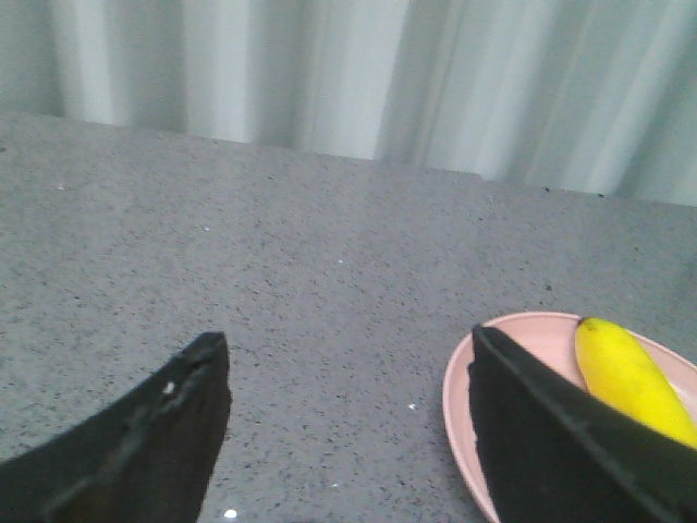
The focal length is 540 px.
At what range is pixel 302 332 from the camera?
37.8 cm

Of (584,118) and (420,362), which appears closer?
(420,362)

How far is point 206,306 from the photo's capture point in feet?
1.267

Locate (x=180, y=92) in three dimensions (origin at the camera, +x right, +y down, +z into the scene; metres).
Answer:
(-0.191, -0.166, 0.609)

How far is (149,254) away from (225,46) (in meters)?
0.263

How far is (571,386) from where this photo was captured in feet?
0.288

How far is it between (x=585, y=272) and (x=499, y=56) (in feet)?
0.797

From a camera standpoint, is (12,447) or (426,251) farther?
(426,251)

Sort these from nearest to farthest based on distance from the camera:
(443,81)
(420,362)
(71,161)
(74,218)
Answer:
(420,362), (74,218), (71,161), (443,81)

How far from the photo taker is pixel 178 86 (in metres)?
0.606

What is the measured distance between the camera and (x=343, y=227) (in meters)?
0.503

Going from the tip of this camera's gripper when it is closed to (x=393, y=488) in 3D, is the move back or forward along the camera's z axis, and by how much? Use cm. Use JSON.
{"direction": "forward", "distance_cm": 17.3}

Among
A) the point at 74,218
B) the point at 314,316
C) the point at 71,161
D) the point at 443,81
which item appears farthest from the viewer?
the point at 443,81

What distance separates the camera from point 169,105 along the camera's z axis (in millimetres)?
616

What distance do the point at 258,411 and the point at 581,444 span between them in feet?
0.898

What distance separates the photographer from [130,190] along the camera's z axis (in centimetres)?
50.3

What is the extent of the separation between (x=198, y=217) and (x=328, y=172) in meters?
0.166

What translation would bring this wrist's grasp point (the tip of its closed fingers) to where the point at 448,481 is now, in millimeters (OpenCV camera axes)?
(55, 100, 182)

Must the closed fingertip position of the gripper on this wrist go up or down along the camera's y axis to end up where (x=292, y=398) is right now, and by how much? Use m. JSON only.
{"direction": "down", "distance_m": 0.064}

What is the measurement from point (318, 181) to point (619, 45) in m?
0.342

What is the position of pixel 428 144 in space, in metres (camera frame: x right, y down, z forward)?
(0.093, -0.112, 0.633)

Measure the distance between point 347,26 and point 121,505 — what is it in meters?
0.563

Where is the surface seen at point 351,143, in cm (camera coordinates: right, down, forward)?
(0.2, -11.3, 62.6)

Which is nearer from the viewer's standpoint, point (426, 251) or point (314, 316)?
point (314, 316)

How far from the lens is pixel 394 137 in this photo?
0.617m

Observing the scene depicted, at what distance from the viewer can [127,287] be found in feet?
1.284

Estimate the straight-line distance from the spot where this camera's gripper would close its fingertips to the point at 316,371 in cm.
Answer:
24.1
